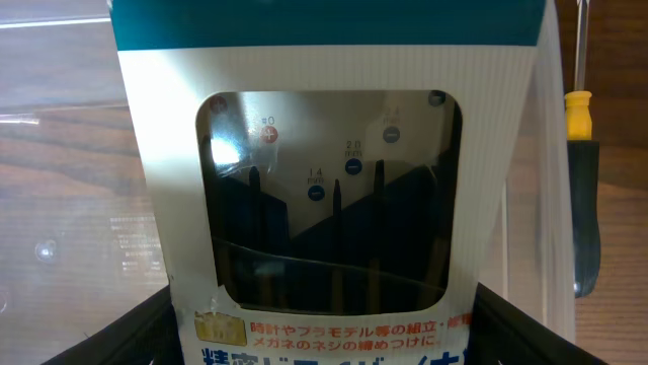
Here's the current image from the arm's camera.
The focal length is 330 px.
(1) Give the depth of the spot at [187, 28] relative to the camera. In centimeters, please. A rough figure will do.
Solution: Its depth is about 6 centimeters.
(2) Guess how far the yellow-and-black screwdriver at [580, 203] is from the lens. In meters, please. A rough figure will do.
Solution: Estimated at 0.16 meters.
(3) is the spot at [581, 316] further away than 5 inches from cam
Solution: Yep
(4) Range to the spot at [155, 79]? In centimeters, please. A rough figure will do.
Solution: 6 centimeters.
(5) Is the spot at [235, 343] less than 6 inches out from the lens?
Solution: Yep
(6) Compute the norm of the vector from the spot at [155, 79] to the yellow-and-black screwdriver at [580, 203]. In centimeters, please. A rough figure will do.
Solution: That's roughly 19 centimeters.
